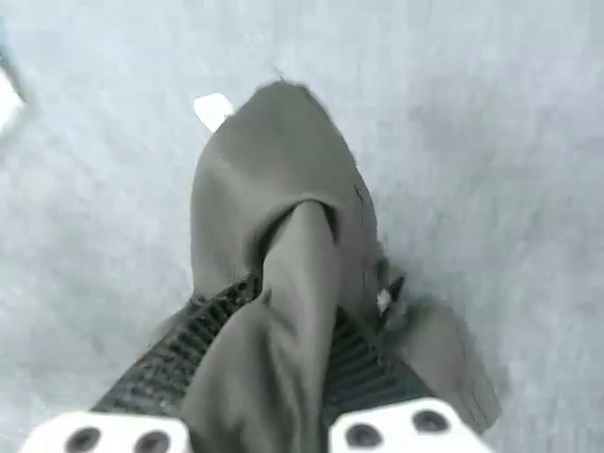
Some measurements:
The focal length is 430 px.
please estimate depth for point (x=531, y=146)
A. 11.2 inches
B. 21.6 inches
A
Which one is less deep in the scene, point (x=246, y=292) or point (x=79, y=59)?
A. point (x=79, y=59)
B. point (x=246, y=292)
B
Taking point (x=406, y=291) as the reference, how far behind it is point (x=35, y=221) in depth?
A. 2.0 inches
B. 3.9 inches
A
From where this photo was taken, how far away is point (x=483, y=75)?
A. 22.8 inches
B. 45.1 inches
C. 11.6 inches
C
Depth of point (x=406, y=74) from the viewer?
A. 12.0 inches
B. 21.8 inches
A
